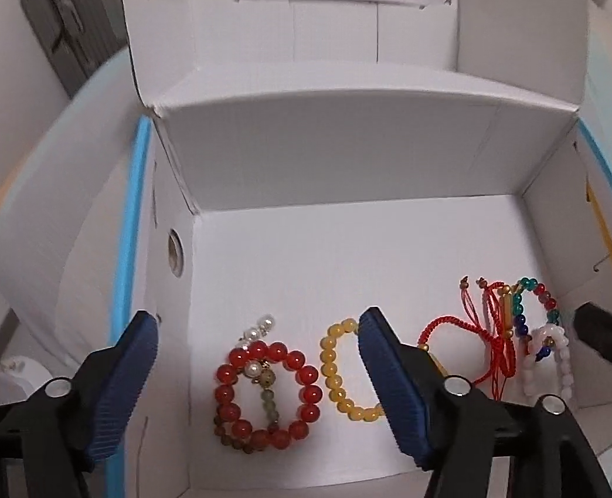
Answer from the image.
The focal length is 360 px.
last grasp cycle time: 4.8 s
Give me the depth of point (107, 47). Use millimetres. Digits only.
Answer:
496
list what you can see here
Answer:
open white box, several beaded bracelets, red braided cord, gripper fingers
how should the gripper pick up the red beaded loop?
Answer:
Pinch a bead gently and lift slowly so the string doesn't snag or snap.
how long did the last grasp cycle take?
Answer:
4.8 s
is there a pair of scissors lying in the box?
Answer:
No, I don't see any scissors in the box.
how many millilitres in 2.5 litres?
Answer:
2500 ml
